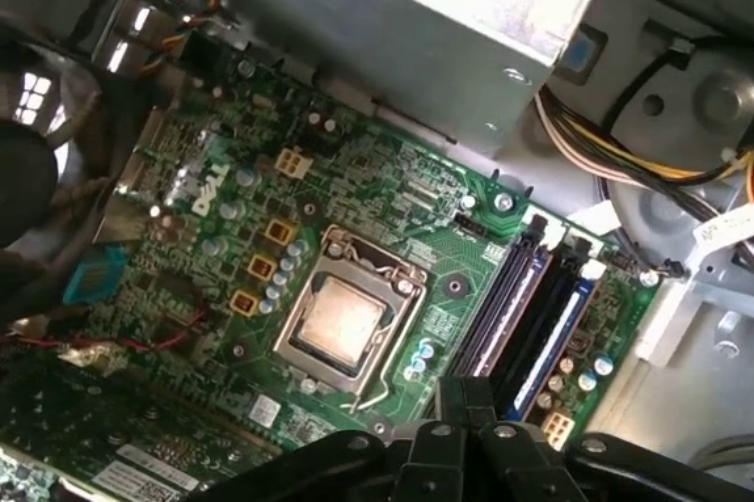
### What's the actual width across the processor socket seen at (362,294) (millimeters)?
51 millimeters

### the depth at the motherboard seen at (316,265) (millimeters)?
234 millimeters

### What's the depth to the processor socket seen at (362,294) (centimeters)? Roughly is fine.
23 centimeters

